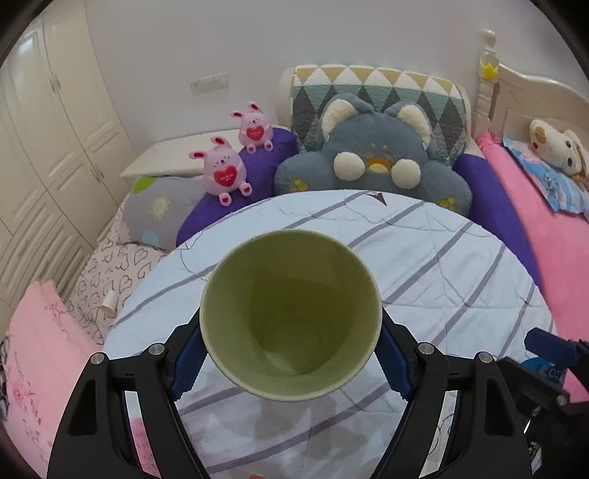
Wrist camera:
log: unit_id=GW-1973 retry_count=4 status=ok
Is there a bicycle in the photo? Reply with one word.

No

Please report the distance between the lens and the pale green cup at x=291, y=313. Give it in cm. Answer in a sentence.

The pale green cup at x=291, y=313 sits about 15.5 centimetres away.

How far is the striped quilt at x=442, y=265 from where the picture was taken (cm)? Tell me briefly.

About 19.8 centimetres from the camera.

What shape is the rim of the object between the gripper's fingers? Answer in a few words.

Round, like a circle

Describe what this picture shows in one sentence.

A black gripper holds a pale green container in a bedroom, with striped bedding, plush toys and white cupboards behind it.

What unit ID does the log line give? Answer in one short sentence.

The unit ID is GW-1973.

